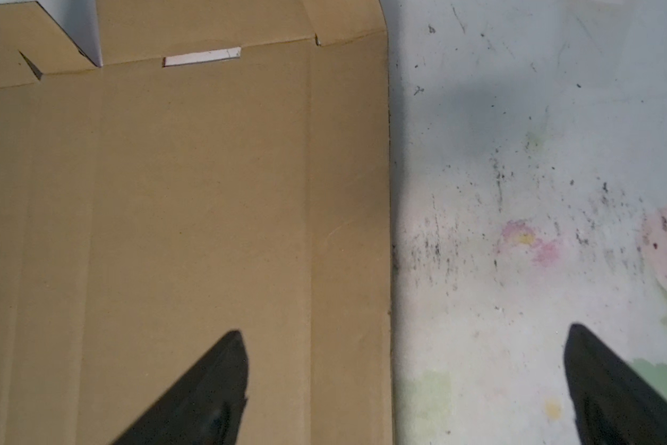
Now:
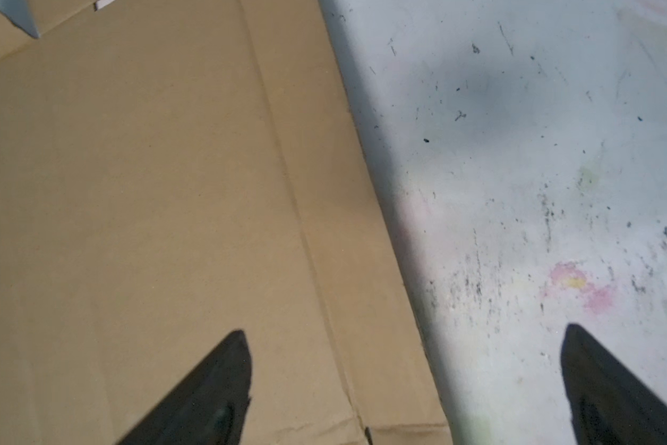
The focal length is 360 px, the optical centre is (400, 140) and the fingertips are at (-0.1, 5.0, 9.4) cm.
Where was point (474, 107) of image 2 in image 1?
[431, 82]
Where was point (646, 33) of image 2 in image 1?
[582, 9]
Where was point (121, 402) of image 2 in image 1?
[94, 389]
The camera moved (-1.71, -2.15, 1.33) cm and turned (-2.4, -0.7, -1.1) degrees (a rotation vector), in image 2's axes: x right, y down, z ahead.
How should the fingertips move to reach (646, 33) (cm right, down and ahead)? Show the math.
Match in image 1: (582, 9)
Lens distortion: small
Corrected for the turn = (582, 9) rotated by (2.4, 0.7, 1.1) degrees = (593, -6)
Disparity in x = 593 - 646 = -53 px
Pixels from centre = 593 - 400 = 193 px
Depth = (focal length * move right - pixels from centre * move ahead) / disparity = (360 * (-1.71) - 193 * 1.33) / (-53) = (-615.6 - 256.69) / (-53) = -872.29 / (-53) = 16.5 cm
Right of the camera ≈ 11.3 cm
Down from the camera ≈ -4.7 cm
From the fingertips = (right, down, depth) - fingertips = (11.3, -4.7, 16.5) - (-0.1, 5.0, 9.4) = (11.4, -9.7, 7.1) cm
Between the fingers? no
